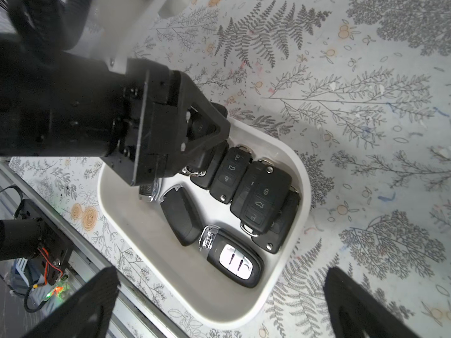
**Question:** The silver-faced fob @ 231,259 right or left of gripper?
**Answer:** Right

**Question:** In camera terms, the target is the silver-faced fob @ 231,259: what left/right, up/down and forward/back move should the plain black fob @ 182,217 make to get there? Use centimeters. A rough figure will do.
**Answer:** 6 cm to the right, then 3 cm down, then 3 cm back

